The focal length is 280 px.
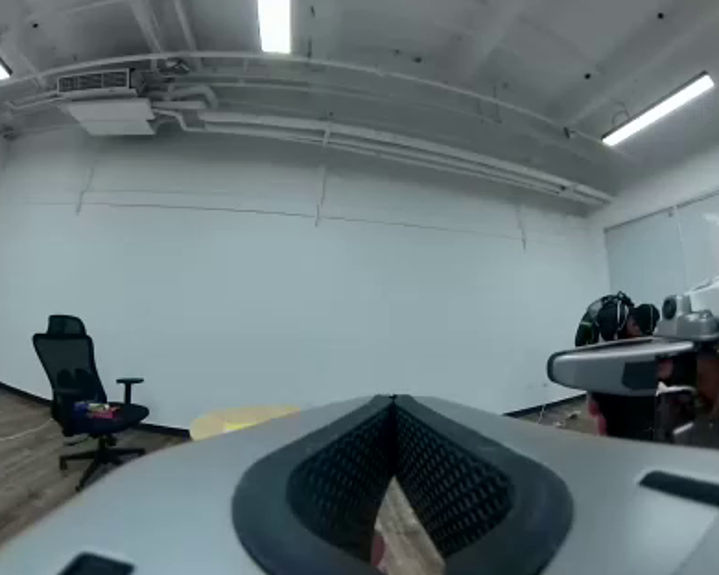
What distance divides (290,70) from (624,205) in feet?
14.583

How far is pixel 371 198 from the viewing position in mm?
2795

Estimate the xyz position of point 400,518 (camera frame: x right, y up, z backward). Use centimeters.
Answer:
(21.1, -138.0, -139.3)

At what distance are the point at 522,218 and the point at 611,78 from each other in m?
1.982

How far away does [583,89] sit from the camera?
212.2 cm

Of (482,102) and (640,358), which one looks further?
(482,102)

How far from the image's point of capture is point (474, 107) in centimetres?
249.4

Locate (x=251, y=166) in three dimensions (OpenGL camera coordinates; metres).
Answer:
(-1.120, 1.211, -2.623)

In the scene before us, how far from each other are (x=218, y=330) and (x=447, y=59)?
3.508 metres

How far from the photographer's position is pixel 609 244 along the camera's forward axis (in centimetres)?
301.0

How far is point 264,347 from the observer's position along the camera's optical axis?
8.081ft

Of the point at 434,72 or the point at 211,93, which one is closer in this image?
the point at 211,93

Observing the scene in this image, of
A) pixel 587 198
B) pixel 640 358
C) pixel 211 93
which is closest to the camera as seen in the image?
pixel 640 358

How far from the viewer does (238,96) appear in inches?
94.63

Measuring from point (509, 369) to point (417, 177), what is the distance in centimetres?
243.8

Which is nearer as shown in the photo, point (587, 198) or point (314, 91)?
point (314, 91)

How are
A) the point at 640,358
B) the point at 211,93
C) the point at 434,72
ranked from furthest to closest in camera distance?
1. the point at 434,72
2. the point at 211,93
3. the point at 640,358

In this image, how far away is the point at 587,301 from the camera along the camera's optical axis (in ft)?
10.459

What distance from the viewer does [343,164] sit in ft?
9.161

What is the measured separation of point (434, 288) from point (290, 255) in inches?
57.82

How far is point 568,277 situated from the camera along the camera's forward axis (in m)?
3.171

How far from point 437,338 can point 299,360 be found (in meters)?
1.367

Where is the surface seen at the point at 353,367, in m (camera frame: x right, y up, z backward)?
(-0.067, -0.752, -2.576)
